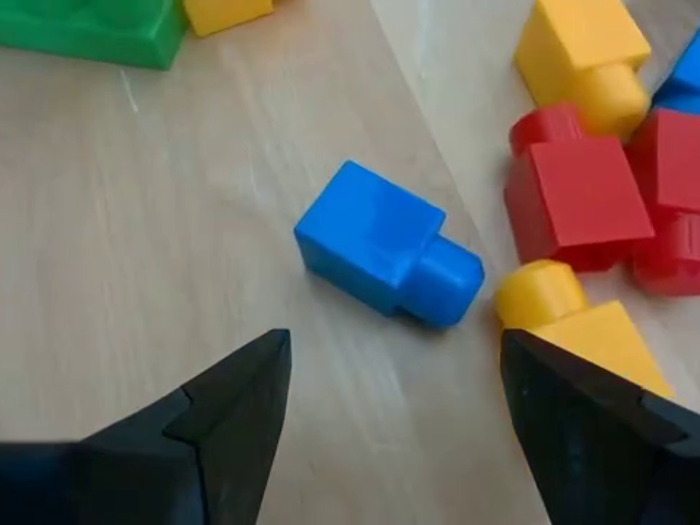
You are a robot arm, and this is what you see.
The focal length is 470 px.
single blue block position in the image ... (385, 263)
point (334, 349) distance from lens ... 16.4 cm
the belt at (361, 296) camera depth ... Not in the image
